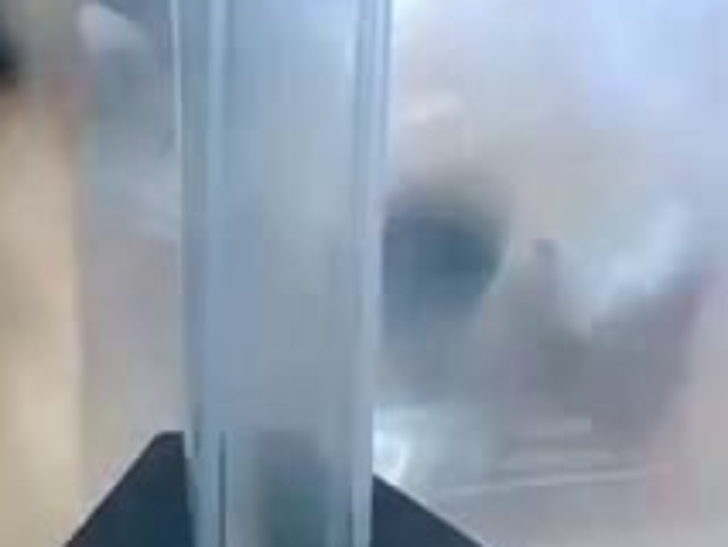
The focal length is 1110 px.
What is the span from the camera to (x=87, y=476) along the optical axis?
55.6cm

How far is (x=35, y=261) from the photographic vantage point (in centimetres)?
64.1

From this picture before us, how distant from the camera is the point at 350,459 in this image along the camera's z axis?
8.2 centimetres

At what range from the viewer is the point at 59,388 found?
0.592m

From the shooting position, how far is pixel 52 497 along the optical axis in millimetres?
555

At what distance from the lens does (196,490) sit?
9.0 centimetres
